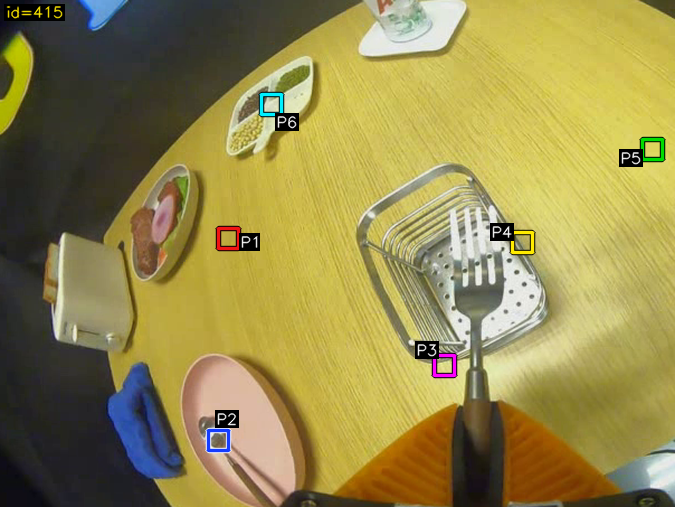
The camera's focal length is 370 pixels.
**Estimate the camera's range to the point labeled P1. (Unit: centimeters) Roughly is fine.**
Approx. 47 centimeters

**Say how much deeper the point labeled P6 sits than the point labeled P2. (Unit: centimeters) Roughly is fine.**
Approx. 14 centimeters

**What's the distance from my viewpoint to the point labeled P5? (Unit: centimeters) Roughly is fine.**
Approx. 20 centimeters

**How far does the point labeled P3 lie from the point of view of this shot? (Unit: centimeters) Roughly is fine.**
Approx. 25 centimeters

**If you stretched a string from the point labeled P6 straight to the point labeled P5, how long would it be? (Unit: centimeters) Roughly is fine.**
Approx. 50 centimeters

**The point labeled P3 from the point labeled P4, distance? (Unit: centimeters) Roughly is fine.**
Approx. 12 centimeters

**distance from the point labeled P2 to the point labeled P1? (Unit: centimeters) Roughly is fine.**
Approx. 28 centimeters

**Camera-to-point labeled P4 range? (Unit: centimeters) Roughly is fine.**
Approx. 24 centimeters

